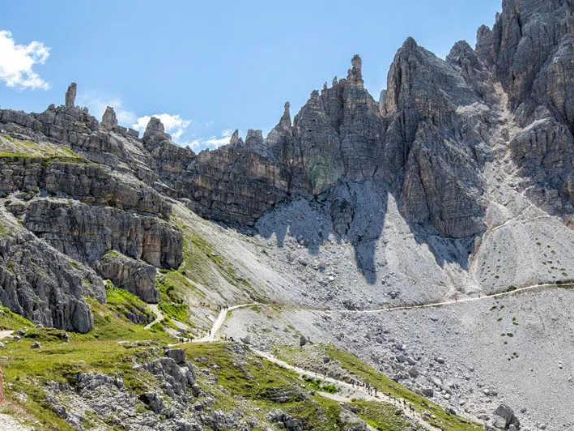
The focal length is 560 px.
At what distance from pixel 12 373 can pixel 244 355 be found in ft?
133

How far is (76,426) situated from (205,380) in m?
28.8

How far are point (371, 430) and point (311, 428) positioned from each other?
6625 millimetres

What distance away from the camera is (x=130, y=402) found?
35.3 metres

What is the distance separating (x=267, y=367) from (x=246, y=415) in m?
26.2

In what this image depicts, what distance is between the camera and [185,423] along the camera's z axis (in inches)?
1420

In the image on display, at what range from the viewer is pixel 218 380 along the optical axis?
203 feet

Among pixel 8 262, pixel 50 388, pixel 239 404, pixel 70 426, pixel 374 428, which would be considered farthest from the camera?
pixel 8 262

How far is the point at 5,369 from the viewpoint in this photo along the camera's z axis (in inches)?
1427

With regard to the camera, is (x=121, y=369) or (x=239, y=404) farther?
(x=239, y=404)

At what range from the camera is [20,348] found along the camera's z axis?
50319mm

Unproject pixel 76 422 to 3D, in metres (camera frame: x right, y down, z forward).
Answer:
(-10.42, 10.39, 28.40)

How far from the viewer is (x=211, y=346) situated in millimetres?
71913

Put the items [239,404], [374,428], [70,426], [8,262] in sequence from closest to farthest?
[70,426] < [239,404] < [374,428] < [8,262]

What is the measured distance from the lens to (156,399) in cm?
3715

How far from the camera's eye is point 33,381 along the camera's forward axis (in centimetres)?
3331

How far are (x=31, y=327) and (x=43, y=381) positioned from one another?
3268cm

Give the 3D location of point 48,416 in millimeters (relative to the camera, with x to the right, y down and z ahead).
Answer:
(-11039, 9429, 26591)

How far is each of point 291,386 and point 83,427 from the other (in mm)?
40726

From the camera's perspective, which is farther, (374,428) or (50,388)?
(374,428)

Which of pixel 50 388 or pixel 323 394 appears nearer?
pixel 50 388

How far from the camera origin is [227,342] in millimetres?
79751

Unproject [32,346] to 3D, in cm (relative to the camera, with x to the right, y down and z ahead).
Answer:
(-2297, 1203, 5230)
